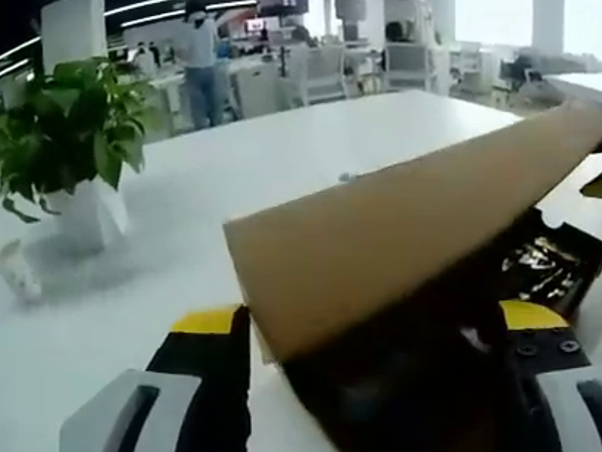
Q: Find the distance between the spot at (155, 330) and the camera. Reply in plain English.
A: The spot at (155, 330) has a depth from the camera of 325 mm.
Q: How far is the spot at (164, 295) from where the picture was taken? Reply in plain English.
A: The depth at the spot at (164, 295) is 372 mm.
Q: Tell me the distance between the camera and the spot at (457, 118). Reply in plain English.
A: The spot at (457, 118) appears at a camera distance of 810 mm.
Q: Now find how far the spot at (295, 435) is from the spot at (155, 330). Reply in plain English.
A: From the spot at (155, 330) to the spot at (295, 435) it is 197 mm.
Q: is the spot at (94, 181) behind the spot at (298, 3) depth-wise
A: nope
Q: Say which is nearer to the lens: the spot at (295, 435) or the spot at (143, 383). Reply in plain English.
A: Comparing the spot at (295, 435) and the spot at (143, 383), the smaller distance from the camera belongs to the spot at (143, 383).
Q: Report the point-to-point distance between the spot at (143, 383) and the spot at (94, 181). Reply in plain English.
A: The distance from the spot at (143, 383) to the spot at (94, 181) is 445 mm.
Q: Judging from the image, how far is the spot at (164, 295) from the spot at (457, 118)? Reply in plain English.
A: The distance from the spot at (164, 295) to the spot at (457, 118) is 877 mm.
